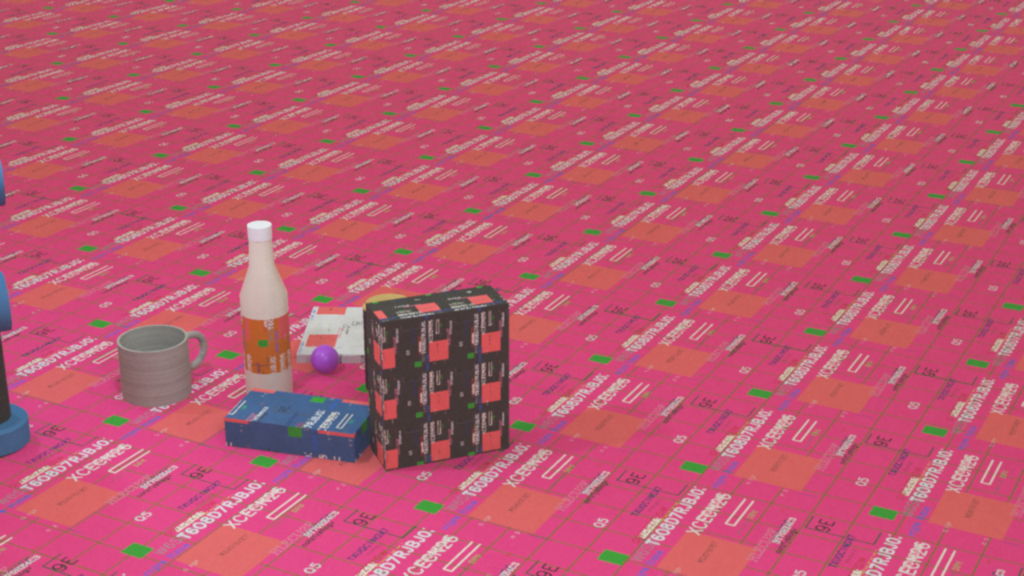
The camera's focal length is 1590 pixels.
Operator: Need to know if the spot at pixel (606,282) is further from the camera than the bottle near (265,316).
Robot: yes
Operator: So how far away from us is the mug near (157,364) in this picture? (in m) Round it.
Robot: Roughly 2.0 m.
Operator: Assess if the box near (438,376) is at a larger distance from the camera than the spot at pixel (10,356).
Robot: no
